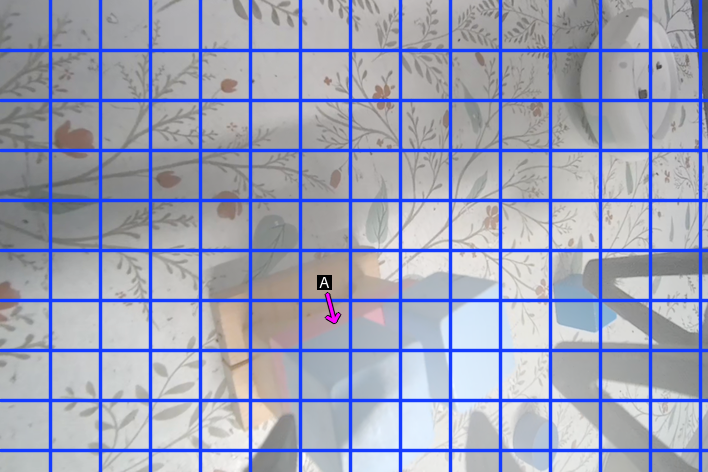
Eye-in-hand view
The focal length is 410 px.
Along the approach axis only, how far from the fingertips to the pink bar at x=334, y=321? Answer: 0.043 m
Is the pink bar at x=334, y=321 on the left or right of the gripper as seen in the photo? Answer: left
